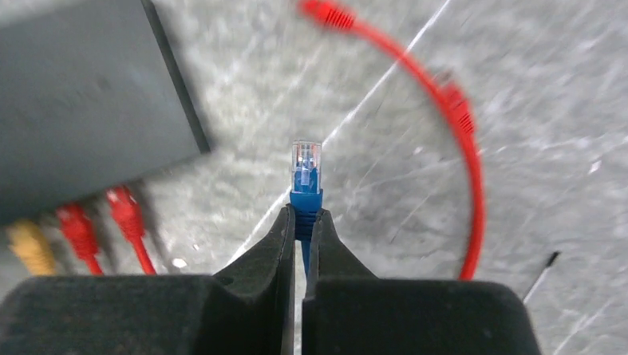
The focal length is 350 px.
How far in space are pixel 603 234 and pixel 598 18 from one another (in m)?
0.150

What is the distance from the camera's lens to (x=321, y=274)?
0.079m

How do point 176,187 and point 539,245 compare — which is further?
point 539,245

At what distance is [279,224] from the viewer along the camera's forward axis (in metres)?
0.122

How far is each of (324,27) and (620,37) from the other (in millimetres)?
203

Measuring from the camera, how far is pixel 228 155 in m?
0.219

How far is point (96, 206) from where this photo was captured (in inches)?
8.47

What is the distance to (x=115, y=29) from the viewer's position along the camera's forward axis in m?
0.183

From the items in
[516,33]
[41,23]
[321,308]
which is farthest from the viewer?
[516,33]

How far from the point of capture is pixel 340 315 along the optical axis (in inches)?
1.23

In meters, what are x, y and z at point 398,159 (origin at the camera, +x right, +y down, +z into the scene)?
(0.056, -0.012, 0.227)

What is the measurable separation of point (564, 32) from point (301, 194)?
0.218 meters

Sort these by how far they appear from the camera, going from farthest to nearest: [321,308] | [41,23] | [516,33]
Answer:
1. [516,33]
2. [41,23]
3. [321,308]

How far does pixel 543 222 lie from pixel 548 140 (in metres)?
0.058

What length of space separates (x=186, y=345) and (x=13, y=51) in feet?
0.732

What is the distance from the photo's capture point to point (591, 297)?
0.813ft

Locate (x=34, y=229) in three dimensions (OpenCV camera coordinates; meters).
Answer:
(-0.163, 0.030, 0.204)

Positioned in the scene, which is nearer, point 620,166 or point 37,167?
point 37,167

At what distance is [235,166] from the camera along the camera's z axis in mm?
220

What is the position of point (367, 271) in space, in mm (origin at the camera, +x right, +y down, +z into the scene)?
(13, 22, 82)

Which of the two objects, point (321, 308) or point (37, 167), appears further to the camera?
point (37, 167)

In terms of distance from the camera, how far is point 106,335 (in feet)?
0.100

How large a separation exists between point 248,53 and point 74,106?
0.100 metres
